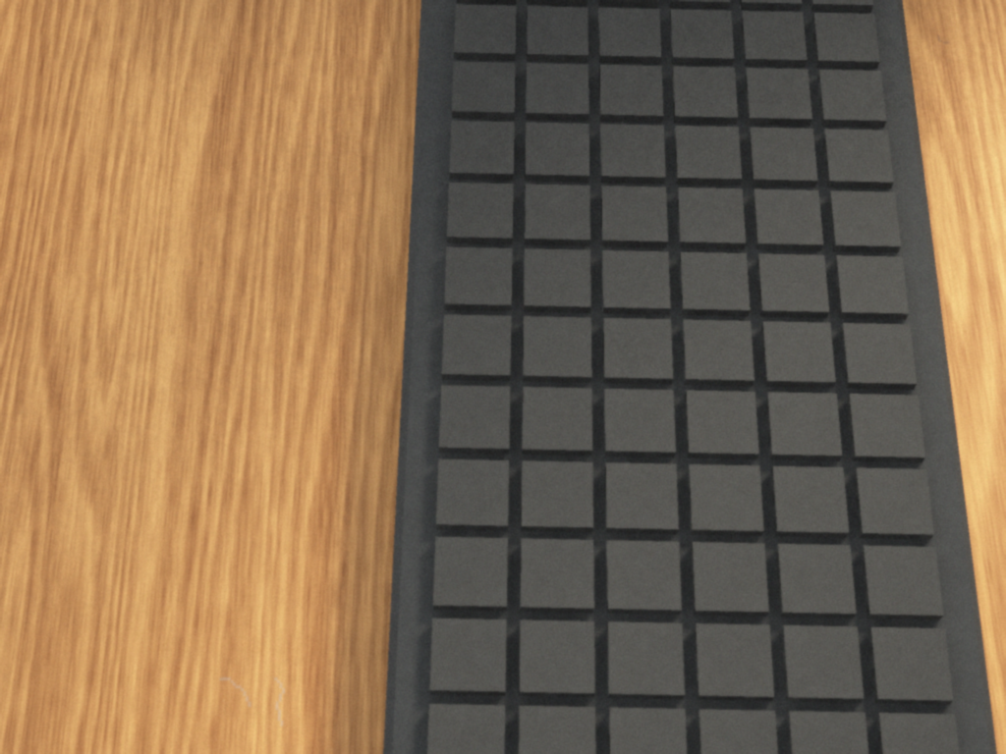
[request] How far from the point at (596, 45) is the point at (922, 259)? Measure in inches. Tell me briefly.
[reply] Straight line: 4.0 in.
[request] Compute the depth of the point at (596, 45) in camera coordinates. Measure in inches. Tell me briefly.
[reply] Around 17.2 in.
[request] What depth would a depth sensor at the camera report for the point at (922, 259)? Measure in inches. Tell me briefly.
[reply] Its depth is about 16.0 in.
